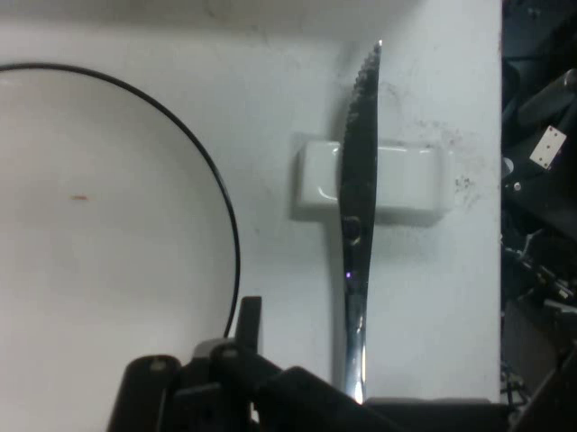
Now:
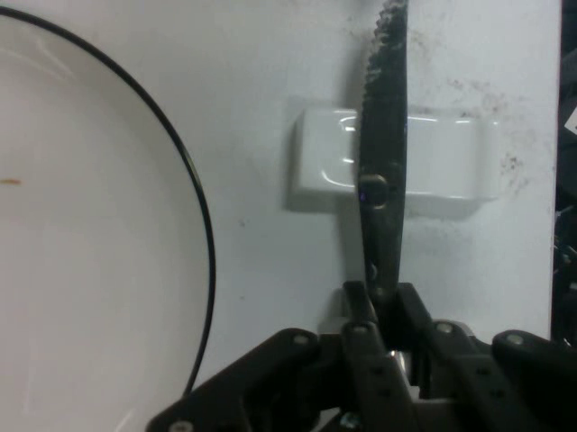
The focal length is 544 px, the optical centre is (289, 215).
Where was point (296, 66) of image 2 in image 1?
[298, 109]
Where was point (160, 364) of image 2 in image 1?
[193, 340]
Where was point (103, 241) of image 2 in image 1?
[149, 244]
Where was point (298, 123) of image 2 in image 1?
[301, 153]
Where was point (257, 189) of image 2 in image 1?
[268, 204]
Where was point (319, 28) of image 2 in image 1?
[315, 81]
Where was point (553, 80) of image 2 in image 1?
[496, 120]
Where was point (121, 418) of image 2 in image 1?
hidden
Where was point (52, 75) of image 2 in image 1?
[112, 117]
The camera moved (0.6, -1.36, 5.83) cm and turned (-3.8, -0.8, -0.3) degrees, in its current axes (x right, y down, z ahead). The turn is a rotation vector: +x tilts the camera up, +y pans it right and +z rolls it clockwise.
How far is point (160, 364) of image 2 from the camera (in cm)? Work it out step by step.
Same point in image 1: (193, 340)
Lens distortion: small
With the camera's turn undone = (193, 340) rotated by (3.8, 0.8, 0.3) degrees = (201, 302)
Disparity in y = 302 − 364 = -62 px
Pixels from centre = 302 − 215 = 87 px
Depth = (focal length × move down − pixels from centre × move ahead) ÷ disparity = (544 × (-1.36) − 87 × 5.83) ÷ (-62) = (-739.84 − 507.21) ÷ (-62) = -1247.05 ÷ (-62) = 20.1 cm
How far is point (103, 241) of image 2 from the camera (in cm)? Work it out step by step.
Same point in image 1: (149, 244)
Lens distortion: small
With the camera's turn undone = (149, 244) rotated by (3.8, 0.8, 0.3) degrees = (157, 207)
Disparity in x = 157 − 103 = 54 px
Pixels from centre = 157 − 289 = -132 px
Depth = (focal length × move right − pixels from centre × move ahead) ÷ disparity = (544 × 0.6 − (-132) × 5.83) ÷ 54 = (326.4 − (-769.56)) ÷ 54 = 1095.96 ÷ 54 = 20.3 cm
